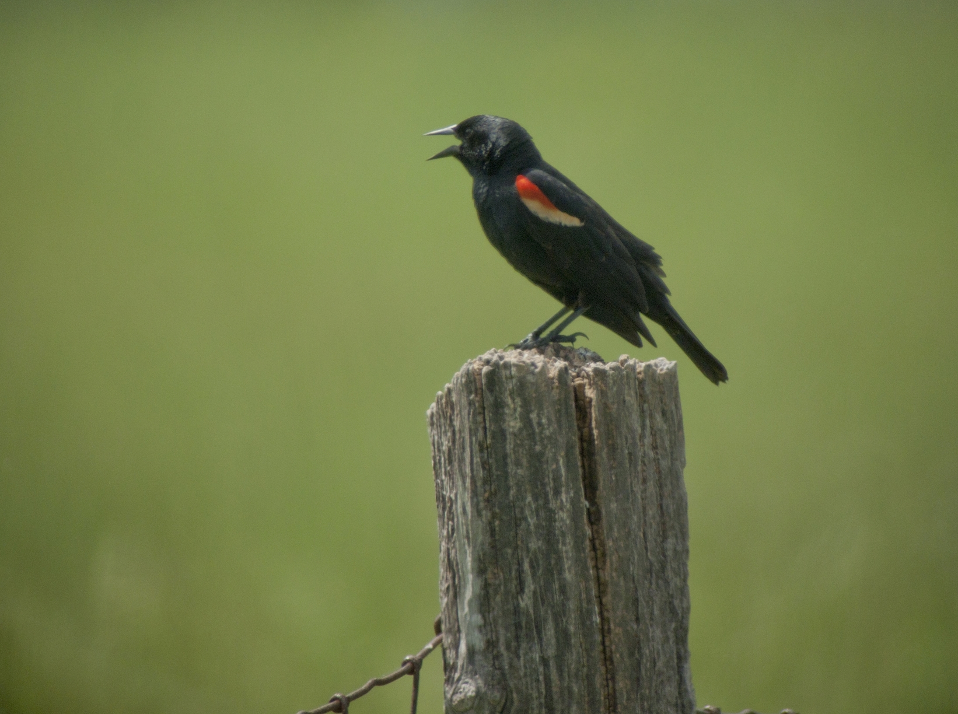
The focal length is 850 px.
Prompt: How long is the black bird please? Tell me briefly.
Response: around 7.9 inches

Prompt: Compute the depth of the black bird in camera coordinates. Answer in a sentence.
Response: I'd say 17.9 inches.

